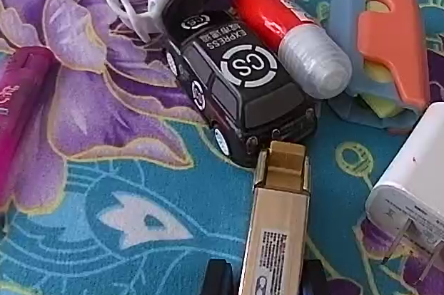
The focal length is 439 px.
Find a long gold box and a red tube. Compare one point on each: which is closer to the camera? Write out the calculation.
Long gold box: pixel (269, 275), depth ≈ 10.6 cm
Red tube: pixel (288, 32), depth ≈ 14.7 cm
Depths: 10.6 < 14.7
Closer: long gold box
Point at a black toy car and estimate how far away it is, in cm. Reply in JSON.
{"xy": [244, 90], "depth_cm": 13.2}
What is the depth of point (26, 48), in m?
0.162
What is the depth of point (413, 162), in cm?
12.4
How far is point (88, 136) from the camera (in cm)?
14.9
